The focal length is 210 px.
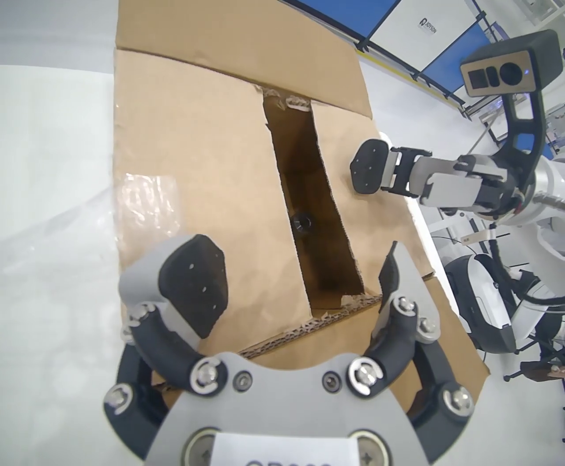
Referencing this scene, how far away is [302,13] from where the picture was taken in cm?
188.1

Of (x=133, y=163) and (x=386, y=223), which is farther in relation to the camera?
(x=386, y=223)

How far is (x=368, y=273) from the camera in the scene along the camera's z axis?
0.692 feet

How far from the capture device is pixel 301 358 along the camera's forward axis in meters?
0.137

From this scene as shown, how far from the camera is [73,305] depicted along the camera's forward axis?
204 mm

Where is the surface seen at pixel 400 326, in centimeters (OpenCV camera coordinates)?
(4.1, 3.3, 7.4)

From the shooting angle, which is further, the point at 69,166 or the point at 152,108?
the point at 69,166

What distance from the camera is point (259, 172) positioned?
0.578 feet

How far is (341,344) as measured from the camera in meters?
0.155

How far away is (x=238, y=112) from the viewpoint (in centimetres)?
18.2

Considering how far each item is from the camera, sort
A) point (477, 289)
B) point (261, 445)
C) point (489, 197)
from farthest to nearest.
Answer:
point (477, 289) → point (489, 197) → point (261, 445)

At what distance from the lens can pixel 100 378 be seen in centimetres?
19.7

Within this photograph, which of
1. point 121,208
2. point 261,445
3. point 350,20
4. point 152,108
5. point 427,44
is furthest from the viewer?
point 427,44

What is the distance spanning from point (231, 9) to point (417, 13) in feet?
10.730

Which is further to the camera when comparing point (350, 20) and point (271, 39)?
point (350, 20)

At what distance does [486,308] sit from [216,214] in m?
1.883

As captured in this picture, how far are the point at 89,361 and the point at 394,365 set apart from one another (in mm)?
283

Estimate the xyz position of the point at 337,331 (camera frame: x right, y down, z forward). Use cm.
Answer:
(3.9, 7.5, 16.0)

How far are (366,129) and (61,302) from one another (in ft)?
1.334

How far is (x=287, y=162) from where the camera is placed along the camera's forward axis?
34.4 centimetres

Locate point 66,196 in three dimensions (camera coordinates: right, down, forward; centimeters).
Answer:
(-25.4, -4.2, 22.7)

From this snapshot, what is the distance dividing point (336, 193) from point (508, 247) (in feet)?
9.975

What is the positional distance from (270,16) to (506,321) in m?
2.071
